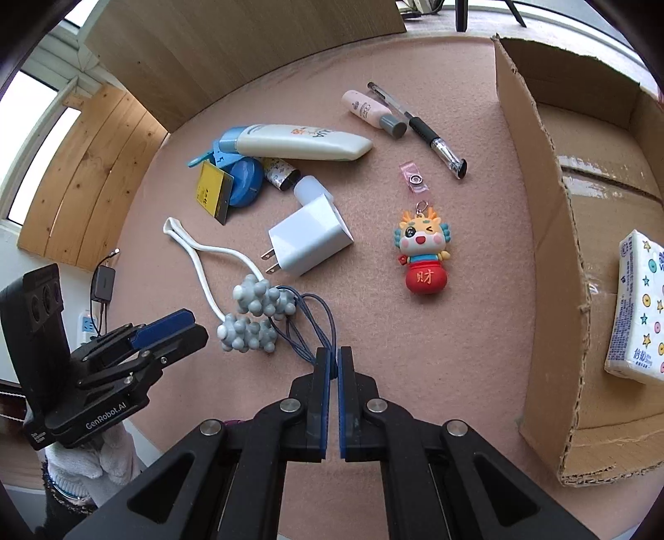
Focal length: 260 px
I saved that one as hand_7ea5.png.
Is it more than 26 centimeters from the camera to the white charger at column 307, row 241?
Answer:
No
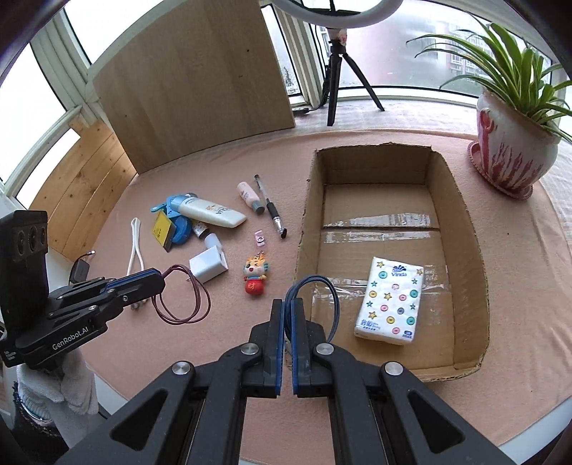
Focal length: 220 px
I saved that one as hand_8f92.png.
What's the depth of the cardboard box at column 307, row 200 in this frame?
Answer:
22.7 centimeters
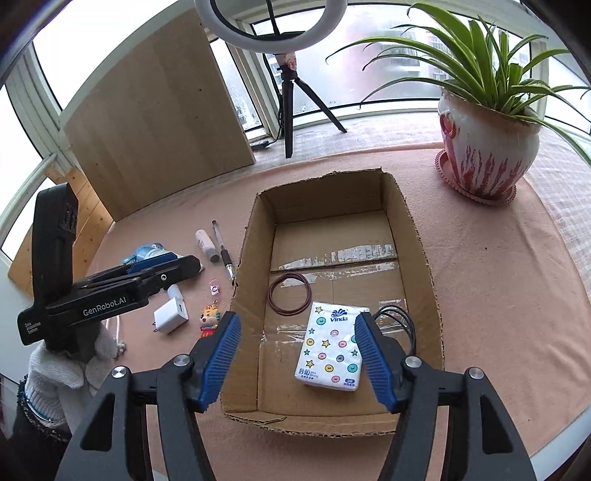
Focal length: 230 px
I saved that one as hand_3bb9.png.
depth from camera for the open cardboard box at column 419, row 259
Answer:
17.9 centimeters
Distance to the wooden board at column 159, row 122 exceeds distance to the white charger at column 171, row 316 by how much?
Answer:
11.8 centimeters
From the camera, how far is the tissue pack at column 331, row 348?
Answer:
17.8 centimeters
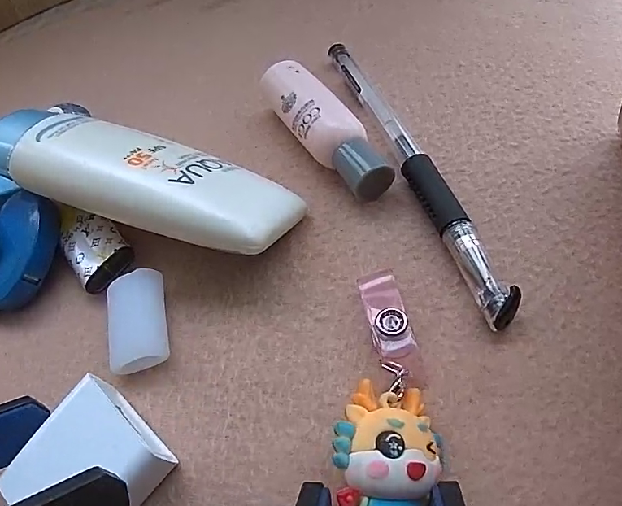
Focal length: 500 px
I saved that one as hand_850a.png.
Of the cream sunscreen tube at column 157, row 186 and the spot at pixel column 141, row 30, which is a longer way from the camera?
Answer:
The spot at pixel column 141, row 30
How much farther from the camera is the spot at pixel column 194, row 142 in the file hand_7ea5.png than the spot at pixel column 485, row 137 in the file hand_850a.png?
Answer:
16.4 centimeters
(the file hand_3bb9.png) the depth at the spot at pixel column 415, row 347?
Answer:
17.8 centimeters
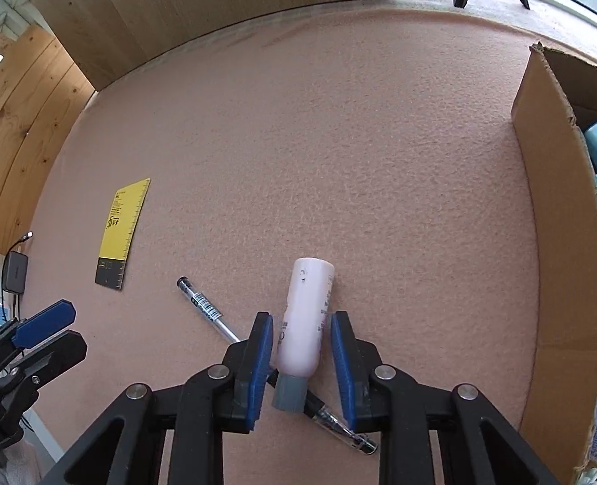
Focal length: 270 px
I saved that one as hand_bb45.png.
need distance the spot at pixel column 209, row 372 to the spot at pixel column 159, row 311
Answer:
11.4 centimeters
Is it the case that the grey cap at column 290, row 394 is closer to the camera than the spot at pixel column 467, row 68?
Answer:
Yes
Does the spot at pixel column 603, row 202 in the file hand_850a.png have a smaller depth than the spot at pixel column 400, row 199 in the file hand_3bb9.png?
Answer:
Yes
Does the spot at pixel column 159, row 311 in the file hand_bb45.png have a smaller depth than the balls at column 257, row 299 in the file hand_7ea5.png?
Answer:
No
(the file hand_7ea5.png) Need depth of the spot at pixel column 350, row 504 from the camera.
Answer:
12.2 centimeters
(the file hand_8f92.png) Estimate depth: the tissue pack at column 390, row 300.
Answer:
17.6 centimeters
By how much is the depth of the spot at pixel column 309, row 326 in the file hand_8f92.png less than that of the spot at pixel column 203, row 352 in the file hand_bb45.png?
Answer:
5.4 centimeters
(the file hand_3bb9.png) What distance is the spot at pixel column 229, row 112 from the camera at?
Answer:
38.3 centimeters
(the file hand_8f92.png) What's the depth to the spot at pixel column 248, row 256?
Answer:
29.1 centimeters
